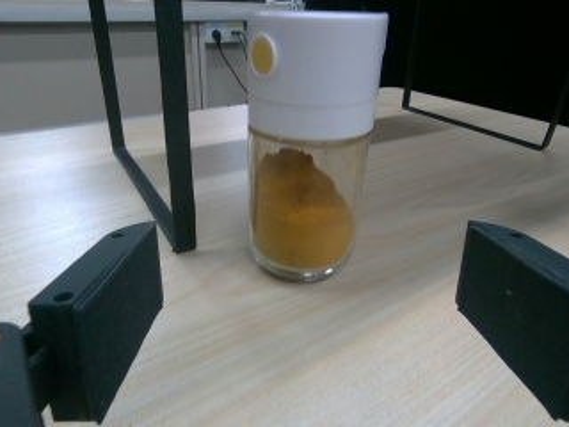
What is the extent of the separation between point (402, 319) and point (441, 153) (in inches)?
13.33

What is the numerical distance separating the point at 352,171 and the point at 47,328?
18.9 centimetres

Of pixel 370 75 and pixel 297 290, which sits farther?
pixel 297 290

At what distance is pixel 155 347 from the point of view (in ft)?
0.674

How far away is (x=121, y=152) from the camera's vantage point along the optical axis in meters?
0.453

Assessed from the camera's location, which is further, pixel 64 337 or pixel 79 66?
pixel 79 66

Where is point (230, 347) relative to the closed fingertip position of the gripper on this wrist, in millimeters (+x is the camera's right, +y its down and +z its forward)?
(-37, 65, 95)

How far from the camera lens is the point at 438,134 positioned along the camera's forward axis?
0.591 meters

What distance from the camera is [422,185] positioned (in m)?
0.417

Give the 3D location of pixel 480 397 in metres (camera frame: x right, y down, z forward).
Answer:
(0.093, 0.087, 0.183)

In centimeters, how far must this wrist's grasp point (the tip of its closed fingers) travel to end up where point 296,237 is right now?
12.5

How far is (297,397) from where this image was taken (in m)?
0.182

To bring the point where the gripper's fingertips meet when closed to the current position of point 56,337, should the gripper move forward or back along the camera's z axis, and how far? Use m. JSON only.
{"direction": "back", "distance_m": 0.050}

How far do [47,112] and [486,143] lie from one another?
1.300 m

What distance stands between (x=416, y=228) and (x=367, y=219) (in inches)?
1.68

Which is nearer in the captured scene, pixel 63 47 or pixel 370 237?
pixel 370 237

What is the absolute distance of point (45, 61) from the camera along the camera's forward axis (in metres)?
1.191

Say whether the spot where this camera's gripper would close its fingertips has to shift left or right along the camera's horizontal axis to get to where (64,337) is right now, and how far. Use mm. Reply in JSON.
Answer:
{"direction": "left", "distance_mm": 44}

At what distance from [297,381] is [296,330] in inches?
1.40

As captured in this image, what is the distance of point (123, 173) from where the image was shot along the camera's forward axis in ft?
1.401

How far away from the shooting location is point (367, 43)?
0.637 feet

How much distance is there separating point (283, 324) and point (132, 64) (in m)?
1.373

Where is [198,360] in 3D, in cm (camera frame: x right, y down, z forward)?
(-4.5, 7.6, 20.0)

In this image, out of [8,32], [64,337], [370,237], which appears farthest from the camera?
[8,32]

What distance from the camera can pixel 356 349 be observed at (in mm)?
211

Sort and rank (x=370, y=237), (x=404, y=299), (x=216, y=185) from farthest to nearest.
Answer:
(x=216, y=185) → (x=370, y=237) → (x=404, y=299)

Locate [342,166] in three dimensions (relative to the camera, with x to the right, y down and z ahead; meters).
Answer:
(0.033, -0.027, 0.221)
